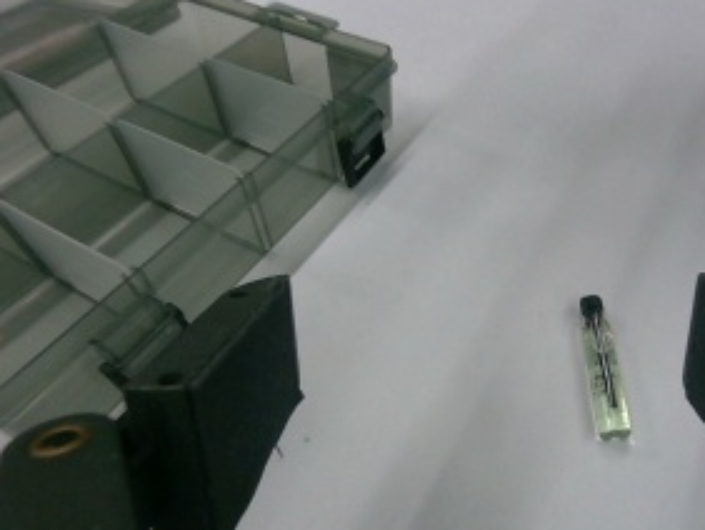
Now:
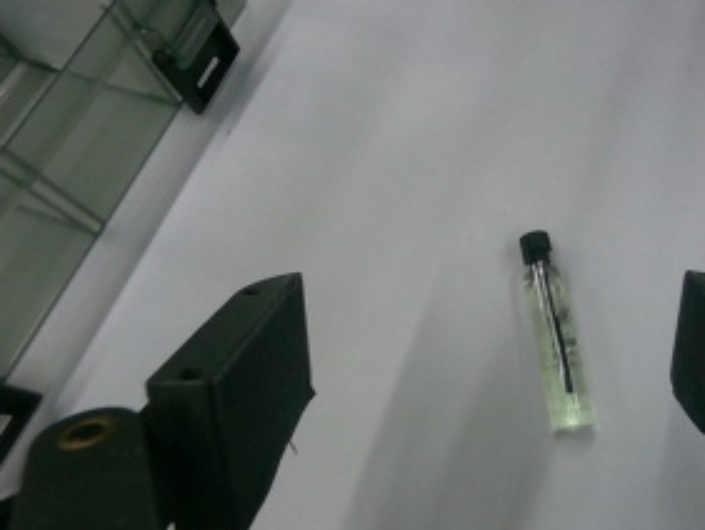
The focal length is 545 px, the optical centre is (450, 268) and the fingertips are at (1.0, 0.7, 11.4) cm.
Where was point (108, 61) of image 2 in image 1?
[306, 145]
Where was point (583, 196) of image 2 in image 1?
[628, 279]
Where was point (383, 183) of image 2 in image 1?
[477, 252]
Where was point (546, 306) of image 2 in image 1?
[597, 346]
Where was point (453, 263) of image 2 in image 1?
[527, 311]
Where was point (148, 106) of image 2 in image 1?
[314, 178]
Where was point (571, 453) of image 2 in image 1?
[611, 460]
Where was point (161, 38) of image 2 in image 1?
[348, 131]
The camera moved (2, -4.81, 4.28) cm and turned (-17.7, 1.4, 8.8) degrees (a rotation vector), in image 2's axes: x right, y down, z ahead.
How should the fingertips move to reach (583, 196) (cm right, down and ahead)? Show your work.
Same point in image 1: (628, 279)
Lens distortion: small
Without the rotation = (628, 279) rotated by (17.7, -1.4, -8.8) degrees = (608, 79)
Disparity in y = 79 - 196 = -117 px
Pixels from centre = 79 - 268 = -189 px
Depth = (focal length * move down - pixels from centre * move ahead) / disparity = (545 * (-4.81) - (-189) * 4.28) / (-117) = (-2621.45 - (-808.92)) / (-117) = -1812.53 / (-117) = 15.5 cm
Right of the camera = (x - centre x) * depth / focal length = (583 - 450) * 15.5 / 545 = 3.8 cm
Down from the camera = (y - centre y) * depth / focal length = (196 - 268) * 15.5 / 545 = -2.0 cm
Offset = (right, down, depth) - fingertips = (3.8, -2.0, 15.5) - (1.0, 0.7, 11.4) = (2.8, -2.7, 4.1) cm
Is that point where the fingertips would close? no
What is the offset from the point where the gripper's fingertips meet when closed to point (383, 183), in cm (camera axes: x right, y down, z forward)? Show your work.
Same point in image 1: (477, 252)
Lens distortion: small
Without the rotation = (477, 252) rotated by (17.7, -1.4, -8.8) degrees = (448, 74)
Disparity in y = 74 - 183 = -109 px
Pixels from centre = 74 - 268 = -194 px
Depth = (focal length * move down - pixels from centre * move ahead) / disparity = (545 * (-4.81) - (-194) * 4.28) / (-109) = (-2621.45 - (-830.32)) / (-109) = -1791.13 / (-109) = 16.4 cm
Right of the camera = (x - centre x) * depth / focal length = (383 - 450) * 16.4 / 545 = -2.0 cm
Down from the camera = (y - centre y) * depth / focal length = (183 - 268) * 16.4 / 545 = -2.6 cm
Offset = (right, down, depth) - fingertips = (-2.0, -2.6, 16.4) - (1.0, 0.7, 11.4) = (-3.0, -3.3, 5.0) cm
Is that point where the fingertips would close? no
